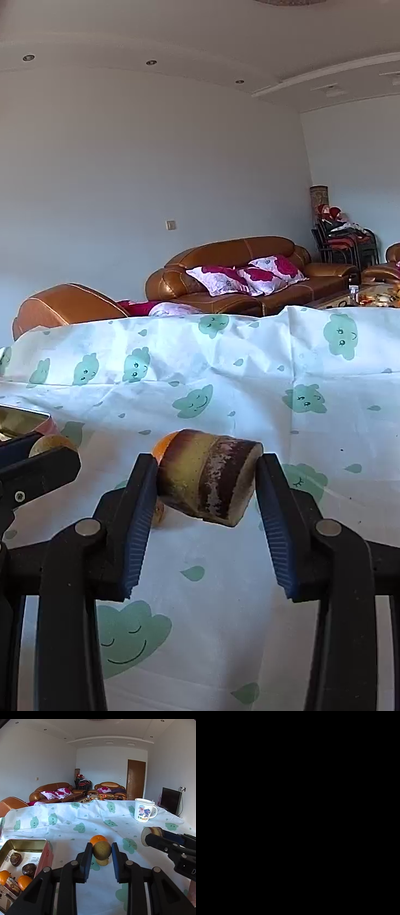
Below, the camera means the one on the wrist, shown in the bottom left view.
(1) Could you tell me how far apart the white tablecloth at 77,833 and the open tin at 27,844 really are? Use a full sentence.
Solution: The estimated distance from the open tin at 27,844 to the white tablecloth at 77,833 is 0.168 m.
(2) What depth does the camera see the greenish-brown fruit at 102,851 at? Use a full sentence.
Solution: The estimated depth of the greenish-brown fruit at 102,851 from the camera is 0.107 m.
(3) does the surface at 107,851 sit closer to the lens than the cartoon mug at 144,810 does
Solution: yes
(4) Of the open tin at 27,844 and the white tablecloth at 77,833, which sits deeper in the scene? Use a full sentence.
Solution: Of the open tin at 27,844 and the white tablecloth at 77,833, the more remote from the camera is the white tablecloth.
(5) So how far away from us is the surface at 94,796 in this picture? Use a full sentence.
Solution: Looking through the camera, the surface at 94,796 is about 2.433 m away.
